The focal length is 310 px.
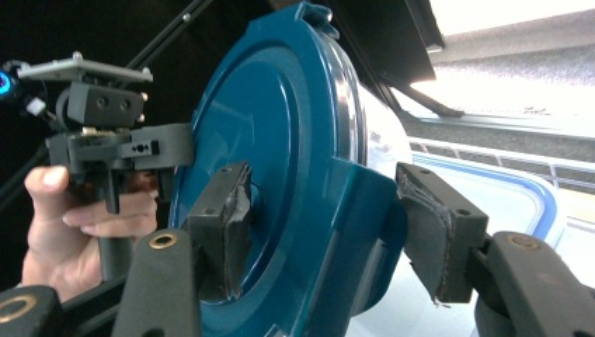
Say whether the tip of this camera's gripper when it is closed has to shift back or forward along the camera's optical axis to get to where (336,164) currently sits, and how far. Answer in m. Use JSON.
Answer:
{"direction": "back", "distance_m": 0.032}

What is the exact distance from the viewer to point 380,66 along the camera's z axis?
151.0 centimetres

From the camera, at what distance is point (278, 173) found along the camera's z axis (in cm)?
10.2

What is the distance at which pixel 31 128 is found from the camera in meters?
0.90

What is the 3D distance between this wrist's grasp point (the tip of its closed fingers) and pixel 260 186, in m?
0.02

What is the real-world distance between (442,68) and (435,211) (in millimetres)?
1941

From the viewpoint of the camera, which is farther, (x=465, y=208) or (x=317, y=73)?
(x=317, y=73)

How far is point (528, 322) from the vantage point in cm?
4.8

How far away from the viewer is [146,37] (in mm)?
1062

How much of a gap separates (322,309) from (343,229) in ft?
0.07

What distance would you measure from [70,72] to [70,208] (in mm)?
101

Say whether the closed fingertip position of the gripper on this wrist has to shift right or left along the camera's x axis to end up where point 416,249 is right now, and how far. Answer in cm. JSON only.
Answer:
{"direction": "right", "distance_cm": 2.5}

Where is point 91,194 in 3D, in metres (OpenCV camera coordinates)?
(-0.152, 0.020, 0.225)

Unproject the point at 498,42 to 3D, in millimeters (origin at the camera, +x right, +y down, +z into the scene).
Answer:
(1006, -624, 1507)

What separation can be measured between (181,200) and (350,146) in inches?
6.36

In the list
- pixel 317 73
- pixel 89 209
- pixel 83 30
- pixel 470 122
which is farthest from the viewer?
pixel 470 122

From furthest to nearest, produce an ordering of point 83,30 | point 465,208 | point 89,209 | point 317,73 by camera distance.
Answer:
point 83,30 → point 89,209 → point 317,73 → point 465,208

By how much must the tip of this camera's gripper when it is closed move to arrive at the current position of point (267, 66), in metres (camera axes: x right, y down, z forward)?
(-0.023, -0.053, 0.029)

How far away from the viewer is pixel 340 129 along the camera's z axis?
8.3 cm

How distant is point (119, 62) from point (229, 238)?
118.9 cm

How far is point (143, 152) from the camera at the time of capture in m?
0.17

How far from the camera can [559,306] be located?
0.05 meters

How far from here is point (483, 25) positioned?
4.969ft

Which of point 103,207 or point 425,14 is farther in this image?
point 425,14

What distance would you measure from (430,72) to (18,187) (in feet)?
5.22

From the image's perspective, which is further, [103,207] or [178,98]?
[178,98]

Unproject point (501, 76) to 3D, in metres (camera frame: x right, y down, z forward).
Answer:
(0.973, -0.435, 1.439)
